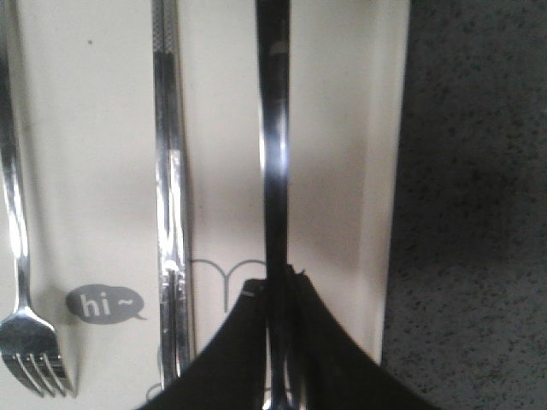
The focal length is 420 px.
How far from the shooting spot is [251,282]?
0.361 ft

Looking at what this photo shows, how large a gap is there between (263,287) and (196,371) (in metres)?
0.037

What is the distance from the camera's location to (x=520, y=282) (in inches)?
6.86

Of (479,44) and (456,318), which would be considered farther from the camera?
(456,318)

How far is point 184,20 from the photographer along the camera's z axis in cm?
15.4

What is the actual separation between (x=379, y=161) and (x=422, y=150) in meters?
0.019

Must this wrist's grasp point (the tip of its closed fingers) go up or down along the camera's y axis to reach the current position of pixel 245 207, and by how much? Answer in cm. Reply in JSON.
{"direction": "up", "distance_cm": 2.7}

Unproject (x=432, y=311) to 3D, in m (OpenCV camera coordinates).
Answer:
(0.068, 0.049, 0.177)

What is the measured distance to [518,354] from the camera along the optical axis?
7.11 inches

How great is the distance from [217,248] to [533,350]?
141mm

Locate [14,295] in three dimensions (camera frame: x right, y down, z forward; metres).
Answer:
(-0.107, 0.041, 0.176)

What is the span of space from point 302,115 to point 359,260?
2.46 inches

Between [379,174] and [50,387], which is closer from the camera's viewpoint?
[379,174]

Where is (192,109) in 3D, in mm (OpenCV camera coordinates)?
(-30, -33, 161)

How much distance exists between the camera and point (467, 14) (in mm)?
155

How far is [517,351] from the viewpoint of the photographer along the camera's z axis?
0.180 meters

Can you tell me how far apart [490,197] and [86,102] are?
0.160 metres

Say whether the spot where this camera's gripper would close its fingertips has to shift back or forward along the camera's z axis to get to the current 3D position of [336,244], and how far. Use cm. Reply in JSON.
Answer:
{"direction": "forward", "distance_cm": 5.4}

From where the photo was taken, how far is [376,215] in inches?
6.50

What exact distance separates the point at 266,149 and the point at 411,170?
0.094 meters

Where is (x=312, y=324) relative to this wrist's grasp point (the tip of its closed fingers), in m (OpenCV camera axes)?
(0.006, -0.005, -0.029)

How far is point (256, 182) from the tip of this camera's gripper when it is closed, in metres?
0.062

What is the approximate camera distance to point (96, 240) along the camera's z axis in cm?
17.1

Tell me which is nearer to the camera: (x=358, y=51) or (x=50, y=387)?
(x=358, y=51)

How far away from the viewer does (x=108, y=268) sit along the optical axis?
17.4cm
